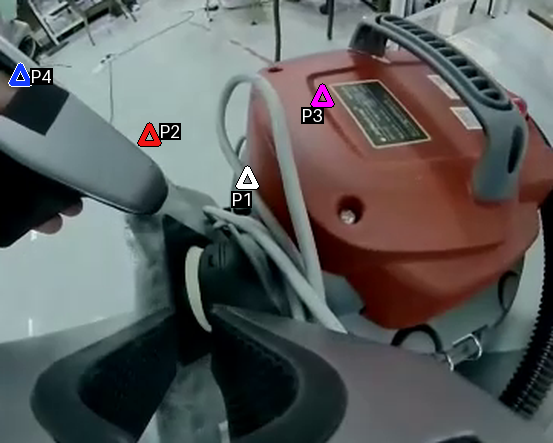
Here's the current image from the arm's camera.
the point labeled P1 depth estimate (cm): 12.7
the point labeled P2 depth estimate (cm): 70.9
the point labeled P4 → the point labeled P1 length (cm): 12.7
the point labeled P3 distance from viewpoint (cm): 13.0
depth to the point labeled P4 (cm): 4.5
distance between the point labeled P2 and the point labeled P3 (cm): 79.2
